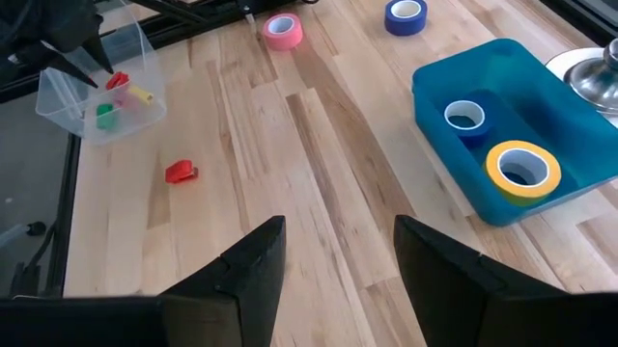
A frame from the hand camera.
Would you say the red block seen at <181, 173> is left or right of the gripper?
Confirmed: left.
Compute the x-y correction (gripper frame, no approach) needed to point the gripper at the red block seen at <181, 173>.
The gripper should go 179mm left and 78mm down.
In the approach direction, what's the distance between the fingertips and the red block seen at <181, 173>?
270mm from the fingertips.
